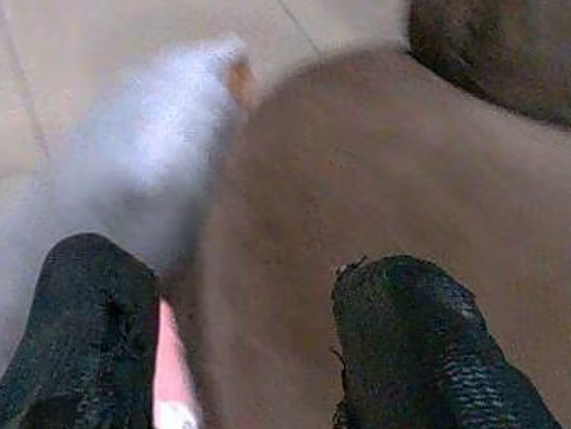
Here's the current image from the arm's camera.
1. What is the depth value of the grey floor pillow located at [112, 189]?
0.446 metres.
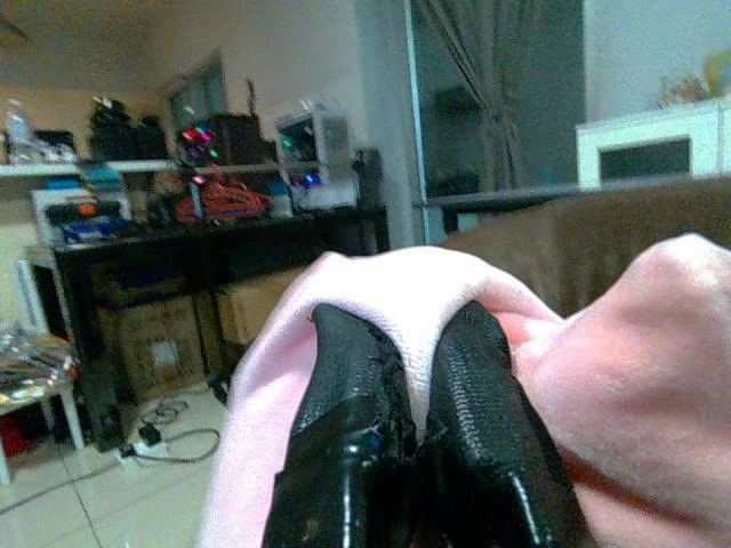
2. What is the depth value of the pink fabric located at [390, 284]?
0.088 metres.
